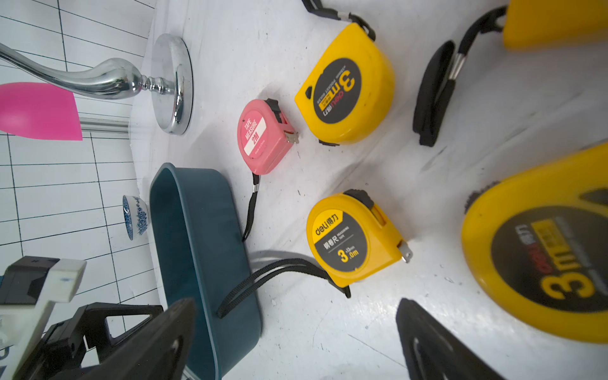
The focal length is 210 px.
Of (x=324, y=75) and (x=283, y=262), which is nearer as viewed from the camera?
(x=324, y=75)

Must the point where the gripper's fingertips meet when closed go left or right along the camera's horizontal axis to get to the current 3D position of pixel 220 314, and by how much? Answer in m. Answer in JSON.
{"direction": "left", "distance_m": 0.075}

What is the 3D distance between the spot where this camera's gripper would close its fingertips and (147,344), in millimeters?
55

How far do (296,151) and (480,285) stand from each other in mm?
147

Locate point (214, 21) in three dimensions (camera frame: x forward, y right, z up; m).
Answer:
(0.268, -0.103, 0.198)

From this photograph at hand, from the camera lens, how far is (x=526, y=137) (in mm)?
94

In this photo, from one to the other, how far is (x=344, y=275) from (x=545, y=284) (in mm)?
89

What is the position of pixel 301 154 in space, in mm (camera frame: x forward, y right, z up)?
(188, 5, 29)

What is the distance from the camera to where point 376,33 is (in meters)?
0.133

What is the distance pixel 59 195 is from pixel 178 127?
1.893ft

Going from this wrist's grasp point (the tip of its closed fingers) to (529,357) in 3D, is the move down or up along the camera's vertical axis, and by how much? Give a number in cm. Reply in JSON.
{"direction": "down", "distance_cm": 2.3}

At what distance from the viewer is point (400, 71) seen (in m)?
0.126

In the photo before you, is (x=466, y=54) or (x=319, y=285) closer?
(x=466, y=54)

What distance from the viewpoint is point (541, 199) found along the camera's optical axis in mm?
77

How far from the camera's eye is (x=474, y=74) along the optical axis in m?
0.103

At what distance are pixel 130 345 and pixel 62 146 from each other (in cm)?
91.7

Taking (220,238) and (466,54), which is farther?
(220,238)

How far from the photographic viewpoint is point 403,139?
0.128 meters

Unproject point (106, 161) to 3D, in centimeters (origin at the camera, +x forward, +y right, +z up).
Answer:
(72.3, -64.4, 9.0)

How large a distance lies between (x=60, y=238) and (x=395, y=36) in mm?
899

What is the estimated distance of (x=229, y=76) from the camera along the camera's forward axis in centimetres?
25.6

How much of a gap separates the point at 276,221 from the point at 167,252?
0.736ft

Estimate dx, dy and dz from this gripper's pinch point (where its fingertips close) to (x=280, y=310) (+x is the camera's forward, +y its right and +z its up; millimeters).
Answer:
(139, -18, -73)

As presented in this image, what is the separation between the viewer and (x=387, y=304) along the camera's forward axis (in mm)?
147

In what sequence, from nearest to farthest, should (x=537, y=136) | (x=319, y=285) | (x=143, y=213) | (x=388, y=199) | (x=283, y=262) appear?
1. (x=537, y=136)
2. (x=388, y=199)
3. (x=319, y=285)
4. (x=283, y=262)
5. (x=143, y=213)

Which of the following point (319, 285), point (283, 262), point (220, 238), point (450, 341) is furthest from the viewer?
point (220, 238)

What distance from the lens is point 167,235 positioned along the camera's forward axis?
0.343m
